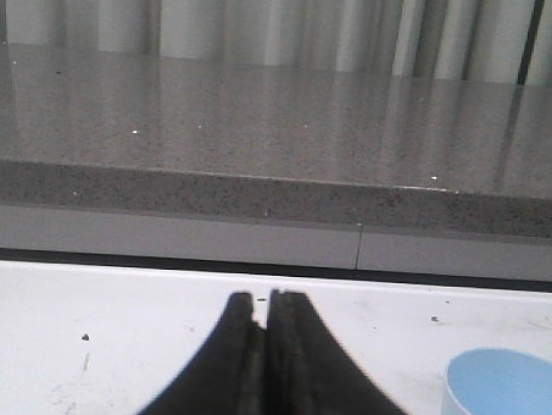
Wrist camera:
Give me the depth of the surface at (165,255). Use centimetres. No need to be exact. Answer in JSON.
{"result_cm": 56}

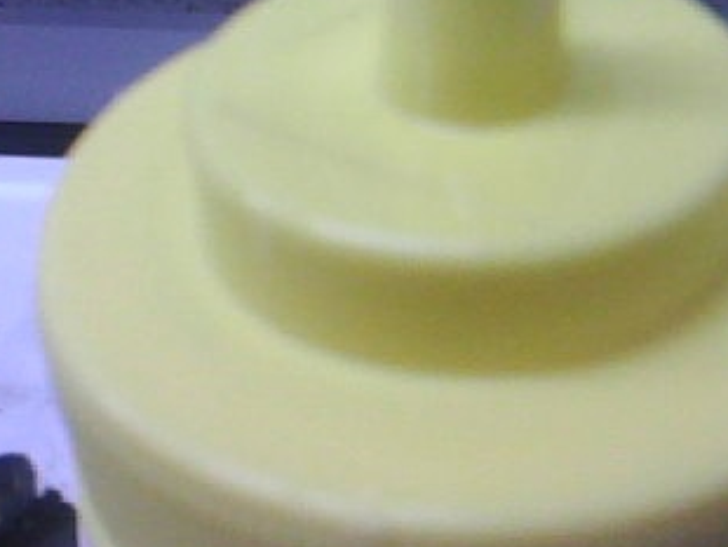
Give me the depth of the bottle at (482,287). Use centimetres. No need to be exact. Answer in JSON.
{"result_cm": 6}

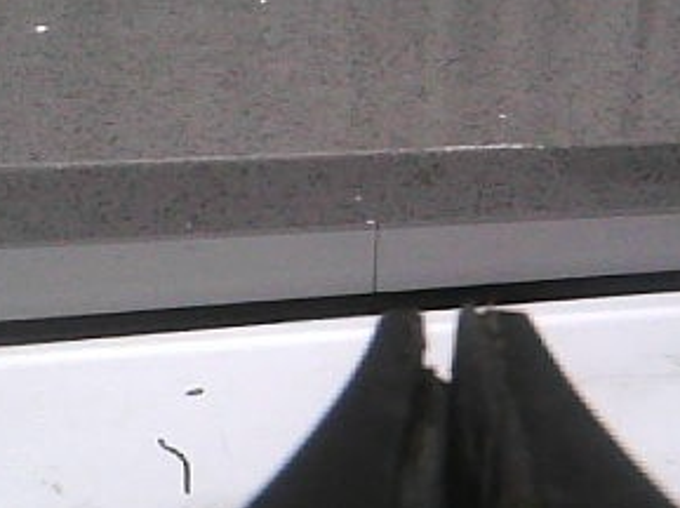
Give me the depth of the surface at (580,316). Use centimetres. No need to be exact. Answer in JSON.
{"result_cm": 59}

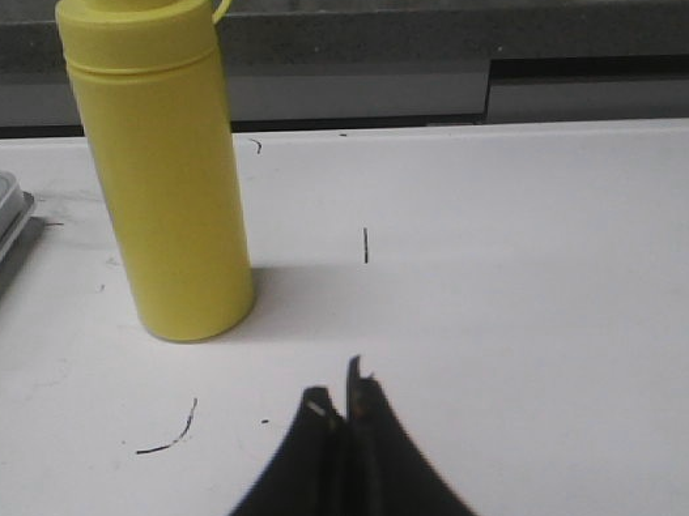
Give me the depth of the surface at (547,118). Use centimetres. No need to be exact. Answer in JSON.
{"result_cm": 54}

